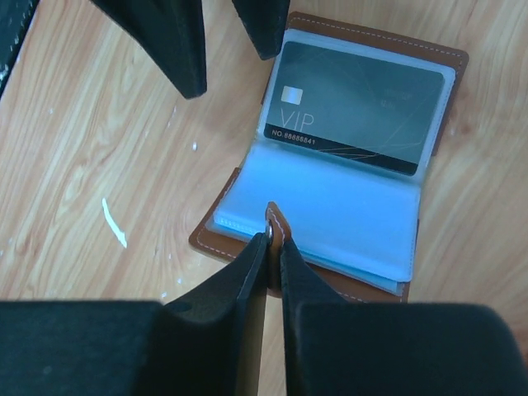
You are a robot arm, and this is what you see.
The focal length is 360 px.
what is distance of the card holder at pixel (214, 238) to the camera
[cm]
16.1 cm.
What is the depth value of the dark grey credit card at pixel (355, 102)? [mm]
184 mm.
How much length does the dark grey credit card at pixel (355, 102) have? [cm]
8.3 cm.
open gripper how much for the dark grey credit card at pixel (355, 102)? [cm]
5.2 cm.
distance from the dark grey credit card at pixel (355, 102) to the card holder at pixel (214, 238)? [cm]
9.9 cm.
